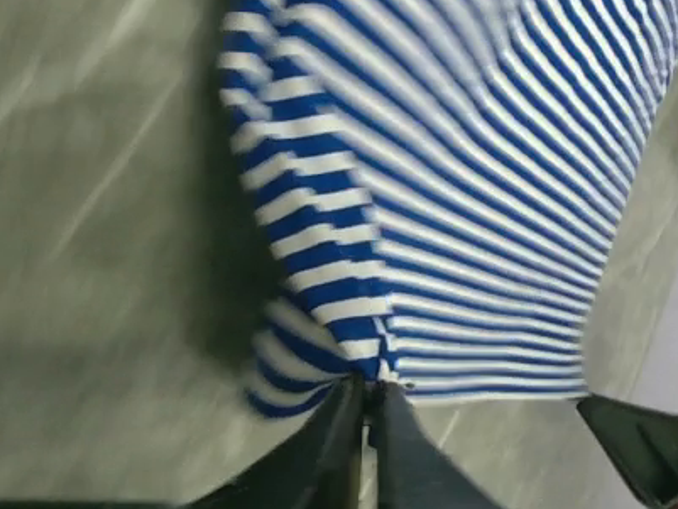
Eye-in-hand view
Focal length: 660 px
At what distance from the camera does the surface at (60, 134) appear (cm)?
Around 16.3 centimetres.
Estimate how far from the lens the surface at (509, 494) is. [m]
Around 0.489 metres.
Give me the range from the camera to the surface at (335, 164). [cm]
Around 20.1 centimetres.
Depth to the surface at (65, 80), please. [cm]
Around 16.1 centimetres.
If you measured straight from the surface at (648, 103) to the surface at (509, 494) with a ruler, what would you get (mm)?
Around 298 millimetres.
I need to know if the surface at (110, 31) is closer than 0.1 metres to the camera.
No.
